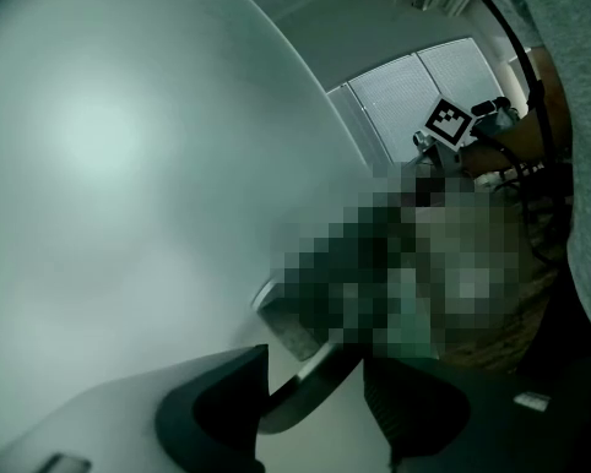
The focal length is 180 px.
Query: Report the depth value at the point at column 362, row 96. Tell me briefly.
Result: Estimated at 2.33 m.
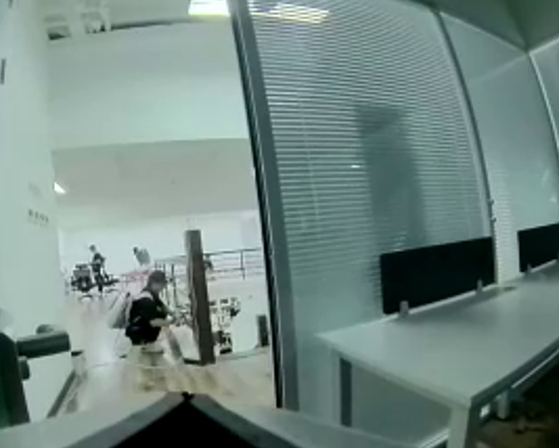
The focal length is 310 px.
Query: Report the depth value at the point at column 225, row 390. Tell me briefly.
Result: Estimated at 2.24 m.
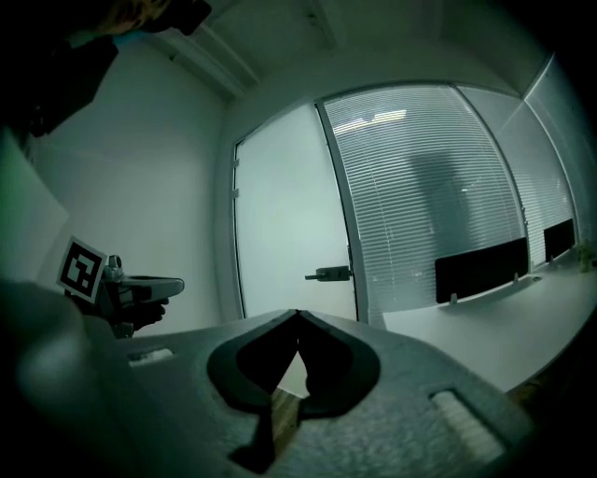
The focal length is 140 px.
Query: Report the depth value at the handle located at column 328, row 274. Tell me briefly.
Result: Estimated at 0.67 m.
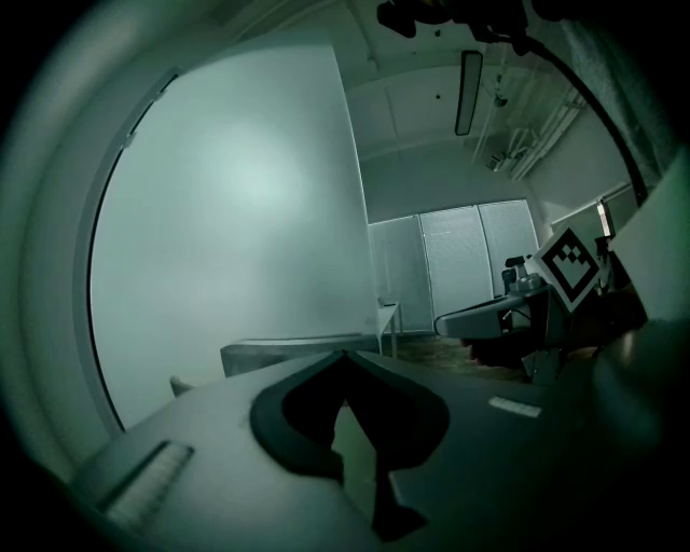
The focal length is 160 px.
Query: Report the depth value at the point at column 464, row 139. Tell me briefly.
Result: Estimated at 2.50 m.
